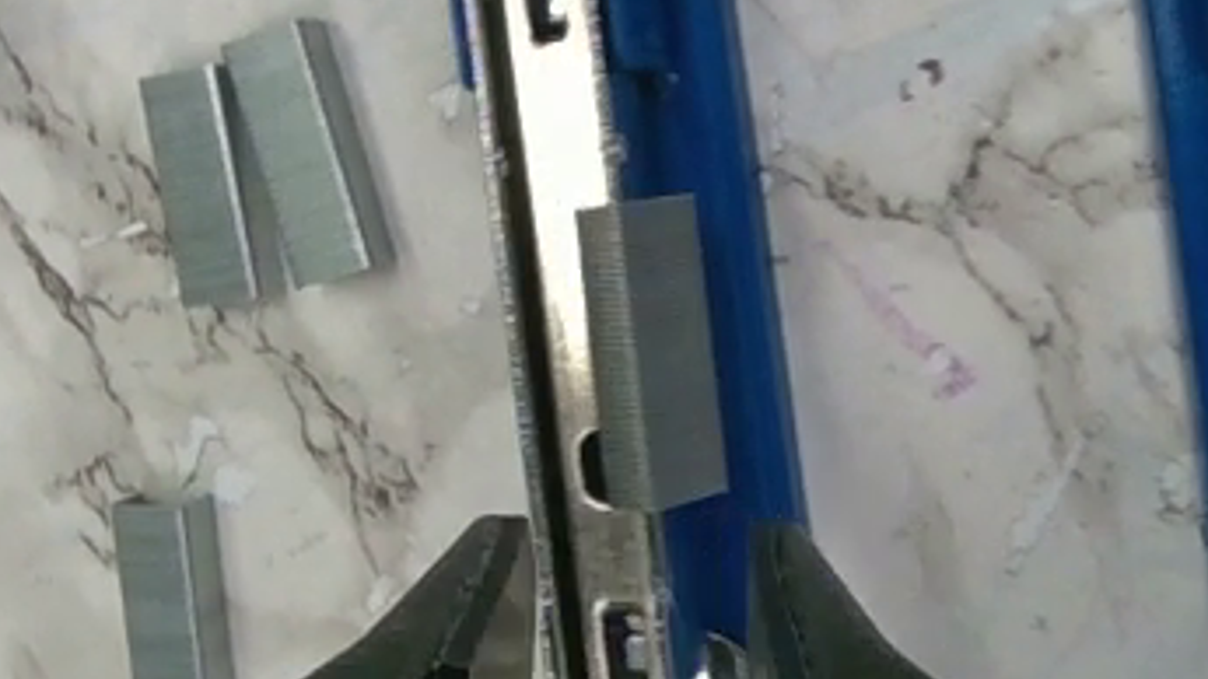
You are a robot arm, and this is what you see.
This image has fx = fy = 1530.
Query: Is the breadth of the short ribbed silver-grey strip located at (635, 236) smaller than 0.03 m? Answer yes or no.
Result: Yes
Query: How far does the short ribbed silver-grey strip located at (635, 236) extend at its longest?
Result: 0.035 m
